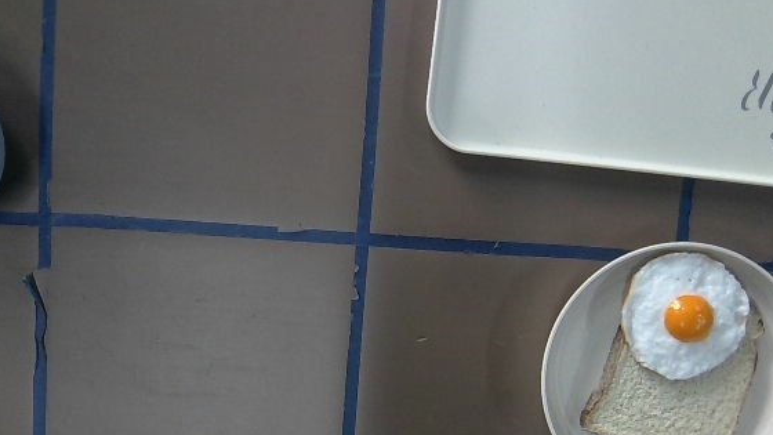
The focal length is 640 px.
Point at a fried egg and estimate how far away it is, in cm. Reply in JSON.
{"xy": [686, 304], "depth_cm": 45.1}
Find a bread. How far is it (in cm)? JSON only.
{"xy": [677, 420], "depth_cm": 47.2}
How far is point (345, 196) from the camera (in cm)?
47.8
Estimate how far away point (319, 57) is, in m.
0.47
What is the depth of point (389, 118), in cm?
47.2
